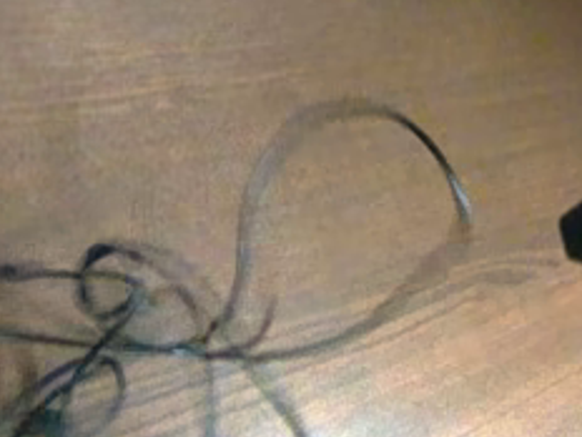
How far is the spot at pixel <262, 350> from where the picture was taken (centimeters)? 45.2 centimeters
How far is the spot at pixel <430, 6> from where the picture was taken (centimeters)? 63.4 centimeters
How far is the spot at pixel <402, 259> from where the picture was taken (centimeters)? 53.3 centimeters
How far is the spot at pixel <550, 335> from where the picture was taken (centimeters)? 59.2 centimeters
How far is the spot at pixel <126, 169> from where the picture was taken (centimeters)? 43.9 centimeters
